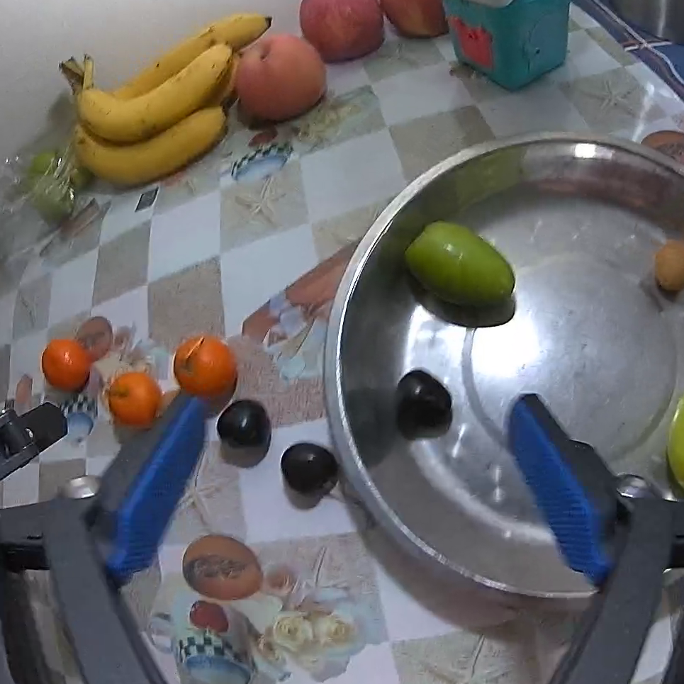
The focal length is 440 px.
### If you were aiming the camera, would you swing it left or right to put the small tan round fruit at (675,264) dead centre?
right

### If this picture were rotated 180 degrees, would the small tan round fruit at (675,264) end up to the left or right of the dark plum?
left

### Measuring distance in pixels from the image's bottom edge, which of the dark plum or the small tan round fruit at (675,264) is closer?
the dark plum

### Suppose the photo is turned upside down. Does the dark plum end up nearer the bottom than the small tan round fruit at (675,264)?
no

